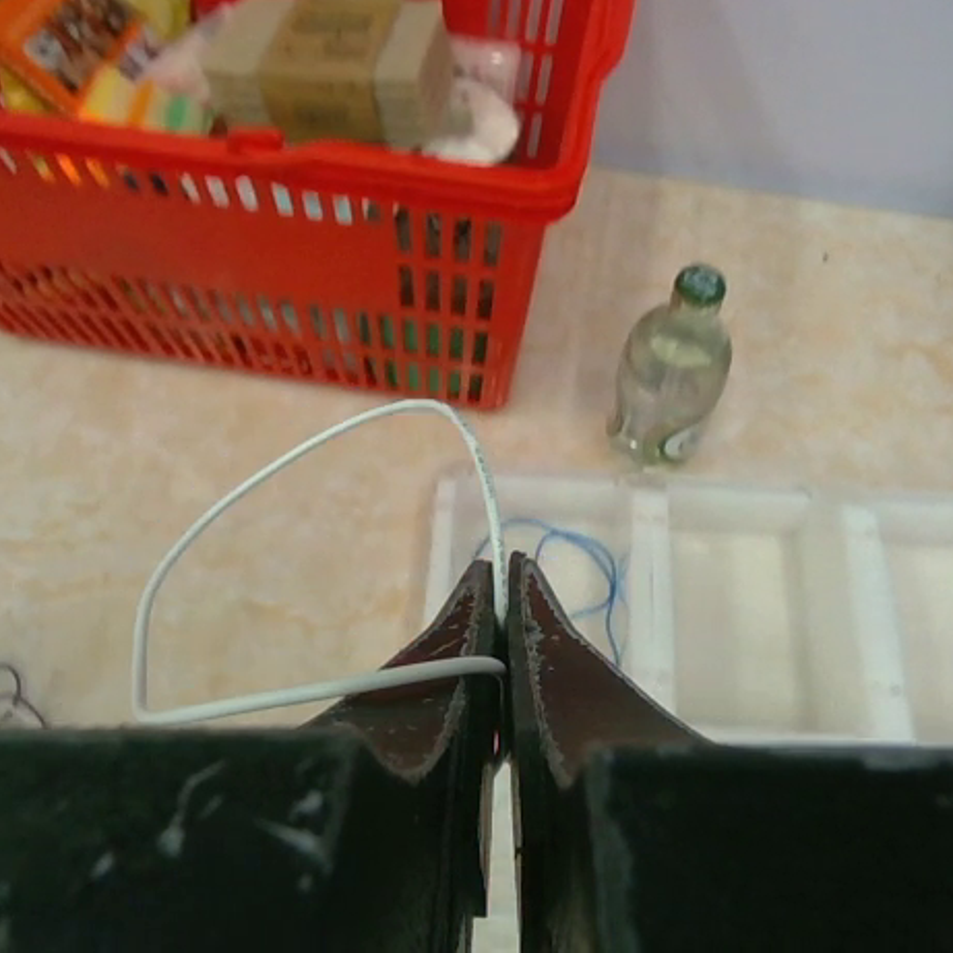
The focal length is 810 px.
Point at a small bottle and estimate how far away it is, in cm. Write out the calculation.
Pixel: (674, 369)
Opposite edges: (625, 350), (725, 379)
Span in pixels = √((725 - 625)² + (379 - 350)²) = 104 px
True span ≈ 6.0 cm
Depth = focal length · true span / span in pixels = 810 · 6.0 / 104 = 46.7 cm
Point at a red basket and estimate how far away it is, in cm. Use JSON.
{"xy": [356, 265], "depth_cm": 44.4}
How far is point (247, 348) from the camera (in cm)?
54.4
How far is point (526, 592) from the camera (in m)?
0.12
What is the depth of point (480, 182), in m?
0.36
